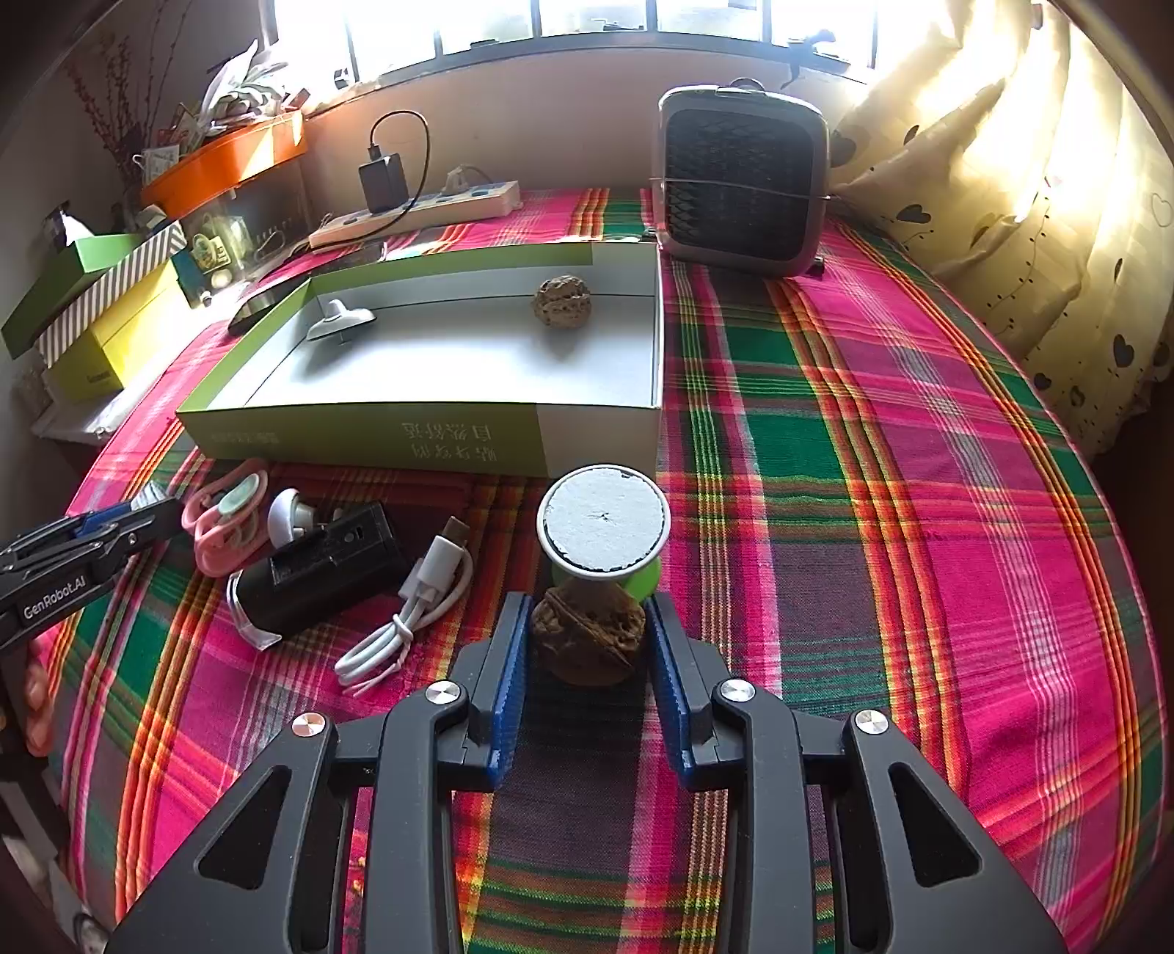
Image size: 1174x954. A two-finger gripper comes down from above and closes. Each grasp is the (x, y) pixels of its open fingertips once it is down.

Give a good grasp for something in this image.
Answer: [[316, 521], [412, 729]]

